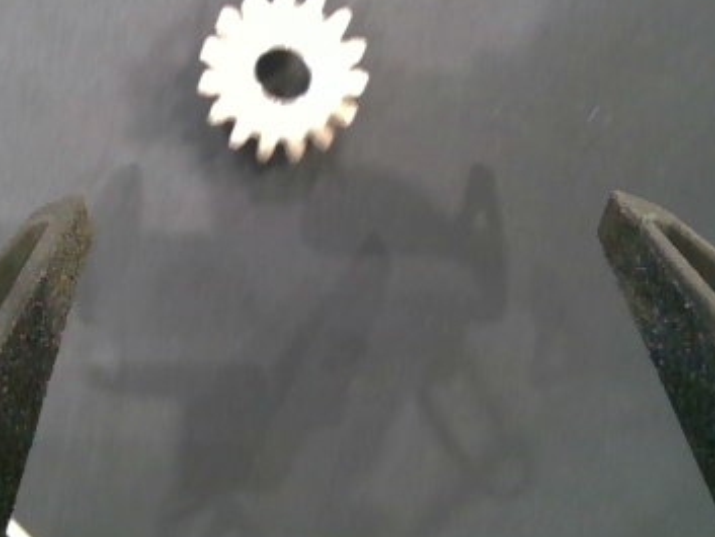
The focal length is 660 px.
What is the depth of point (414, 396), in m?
0.216
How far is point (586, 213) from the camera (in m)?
0.200
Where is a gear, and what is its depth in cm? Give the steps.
Position in the image: (282, 80)
Opposite edges: (207, 70), (361, 70)
Apparent span = 361 - 207 = 154 px
True span ~ 3.9 cm
Depth = focal length * true span / apparent span = 660 * 3.9 / 154 = 16.7 cm
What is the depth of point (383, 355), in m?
0.212
